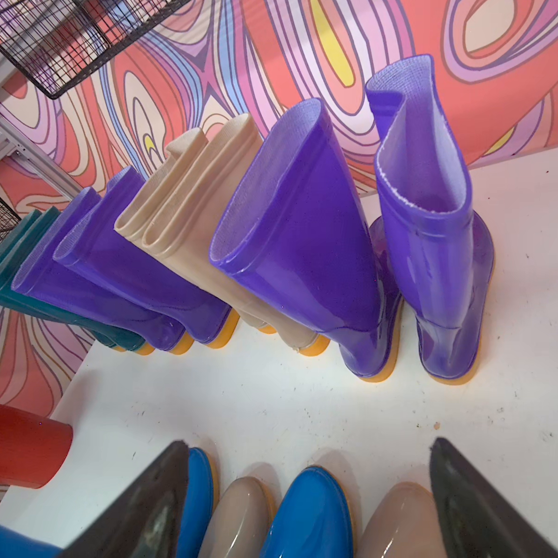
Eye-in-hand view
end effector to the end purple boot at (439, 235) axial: 0.080 m
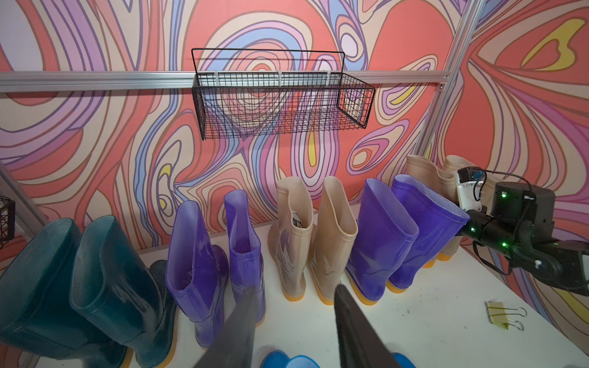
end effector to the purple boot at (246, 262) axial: 0.167 m
